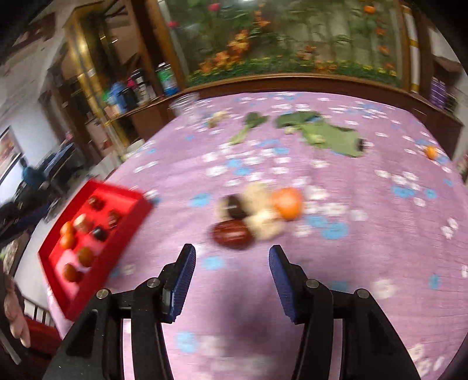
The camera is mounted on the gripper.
Input: how wide is the orange at pixel (288, 199), more than 1 cm? Reply YES or NO.
Output: YES
Input: Find the distance between the dark round fruit at pixel (234, 209) and the camera. I need it in centimeters. Digits only.
Output: 18.8
